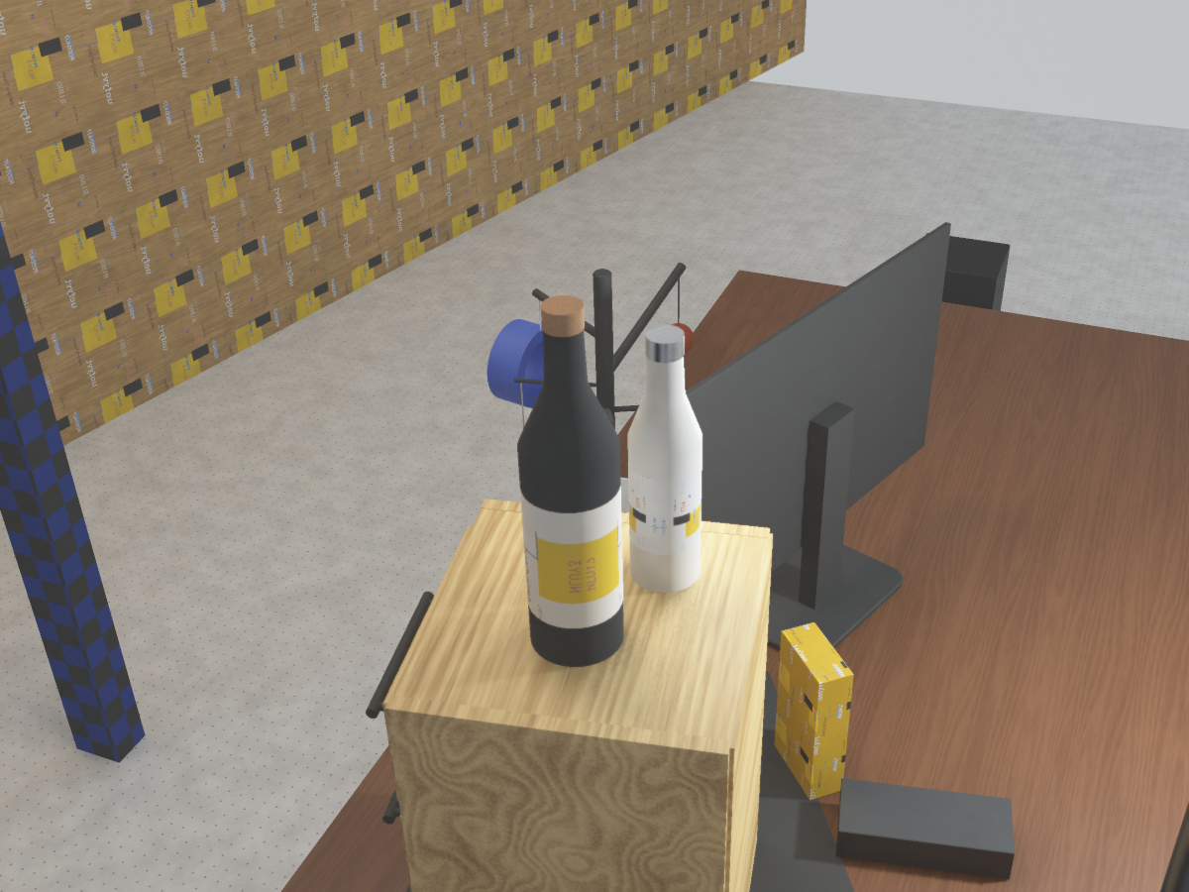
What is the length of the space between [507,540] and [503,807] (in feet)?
0.804

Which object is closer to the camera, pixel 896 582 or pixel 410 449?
pixel 896 582

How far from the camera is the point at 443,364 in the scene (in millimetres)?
3907

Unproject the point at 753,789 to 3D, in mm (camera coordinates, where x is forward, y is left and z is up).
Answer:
(1322, -149, -323)

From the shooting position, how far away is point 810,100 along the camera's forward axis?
5573mm

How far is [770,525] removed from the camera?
1.645 meters

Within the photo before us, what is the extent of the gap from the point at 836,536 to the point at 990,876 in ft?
1.512

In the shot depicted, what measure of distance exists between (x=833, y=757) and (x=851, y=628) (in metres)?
0.272

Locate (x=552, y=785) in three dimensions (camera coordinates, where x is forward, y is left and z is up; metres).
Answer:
(1.084, 0.032, -0.262)

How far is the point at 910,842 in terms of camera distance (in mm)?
1415

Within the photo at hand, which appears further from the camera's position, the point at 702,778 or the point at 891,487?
the point at 891,487

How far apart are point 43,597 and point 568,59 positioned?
115.30 inches

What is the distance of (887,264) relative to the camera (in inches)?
64.54

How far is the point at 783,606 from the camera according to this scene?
1.768 meters

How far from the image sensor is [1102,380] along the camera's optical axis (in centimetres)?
222.0

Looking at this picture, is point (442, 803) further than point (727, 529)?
No

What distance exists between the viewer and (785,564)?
183.8 cm
